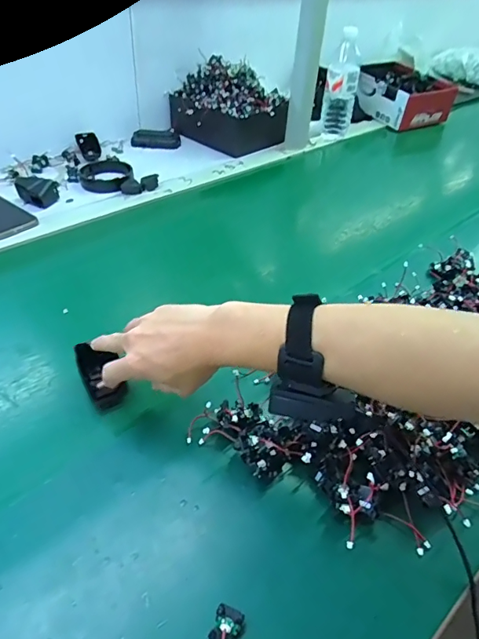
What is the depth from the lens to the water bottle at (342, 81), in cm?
104.0
